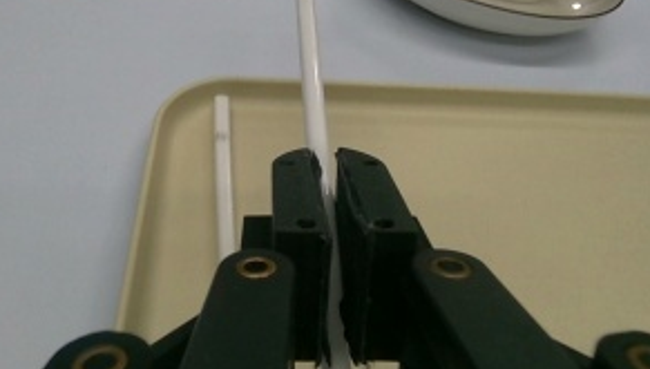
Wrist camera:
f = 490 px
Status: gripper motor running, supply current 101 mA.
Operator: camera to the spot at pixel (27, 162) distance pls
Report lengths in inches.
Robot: ~7.6in
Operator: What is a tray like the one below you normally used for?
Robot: Carrying or holding items
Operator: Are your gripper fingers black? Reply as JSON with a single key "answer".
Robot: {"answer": "yes"}
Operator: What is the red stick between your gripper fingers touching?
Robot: The stick between my gripper fingers is white, not red.
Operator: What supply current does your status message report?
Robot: The reported supply current is 101 mA.
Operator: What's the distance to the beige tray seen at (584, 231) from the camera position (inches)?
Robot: ~8.5in
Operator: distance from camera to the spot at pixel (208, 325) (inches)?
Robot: ~2.3in
